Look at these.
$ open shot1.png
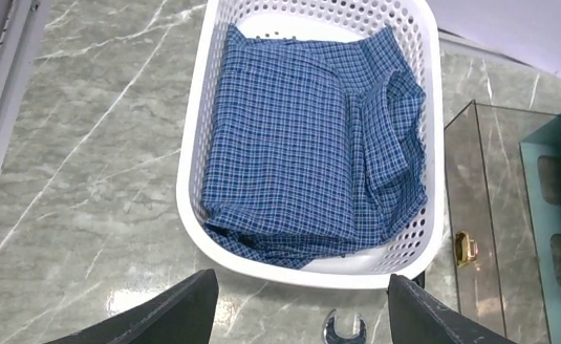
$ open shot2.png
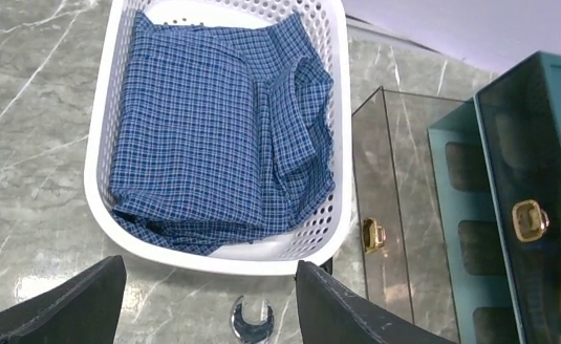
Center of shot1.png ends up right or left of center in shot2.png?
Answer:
left
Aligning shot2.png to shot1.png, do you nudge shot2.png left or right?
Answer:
right
